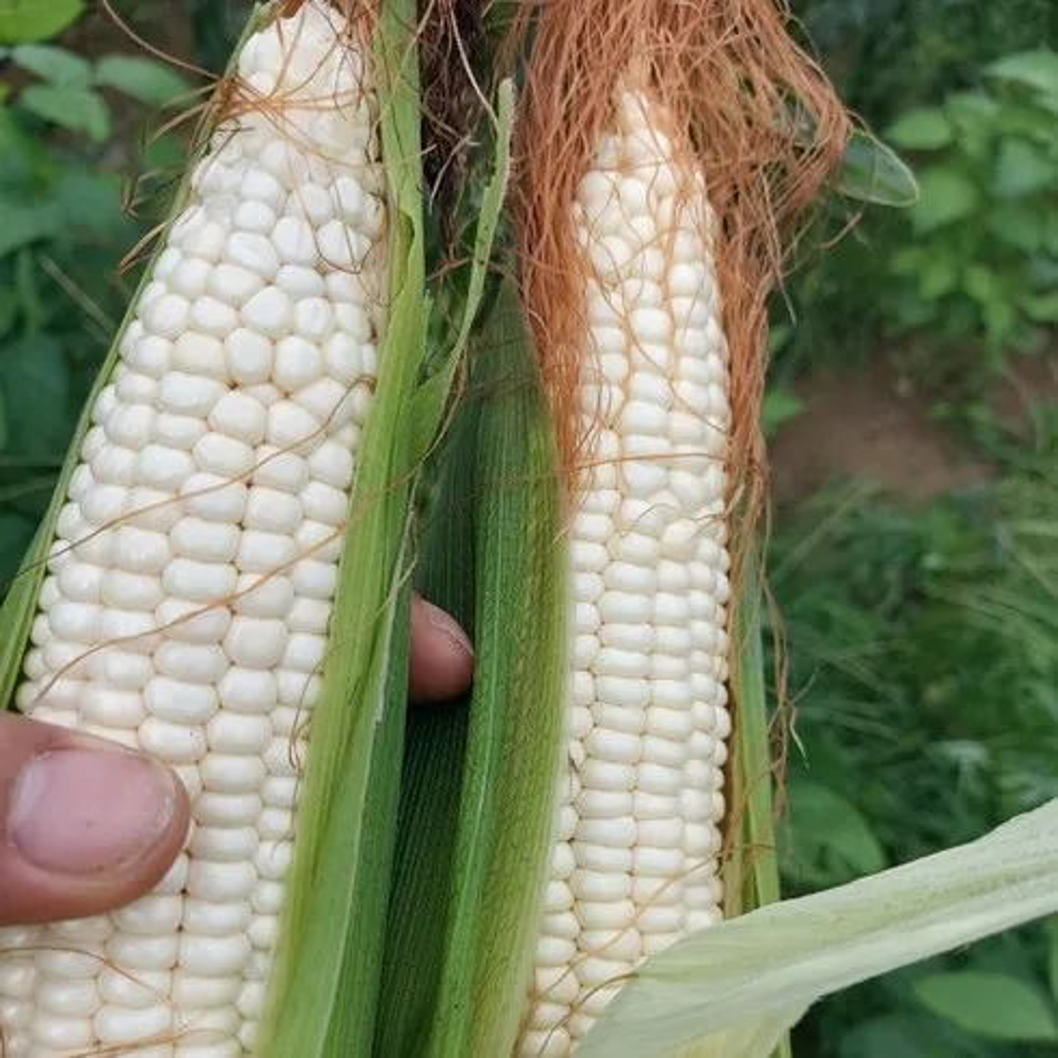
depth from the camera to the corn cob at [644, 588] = 32 cm.
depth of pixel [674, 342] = 32 cm.
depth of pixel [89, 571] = 29 cm.
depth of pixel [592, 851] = 32 cm.
